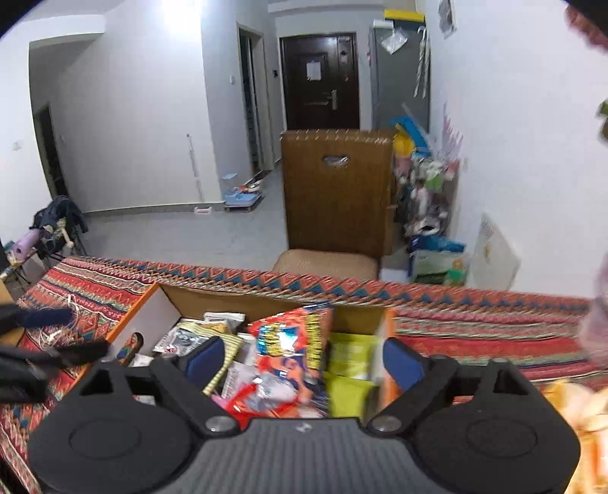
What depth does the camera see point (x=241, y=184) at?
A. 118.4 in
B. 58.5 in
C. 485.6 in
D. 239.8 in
A
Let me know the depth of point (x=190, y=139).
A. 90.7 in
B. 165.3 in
A
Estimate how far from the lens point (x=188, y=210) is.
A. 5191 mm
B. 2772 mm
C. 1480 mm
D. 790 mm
B
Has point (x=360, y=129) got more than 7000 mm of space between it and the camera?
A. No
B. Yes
A
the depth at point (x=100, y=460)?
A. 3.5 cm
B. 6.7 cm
A
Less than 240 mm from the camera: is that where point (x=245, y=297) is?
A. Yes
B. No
B
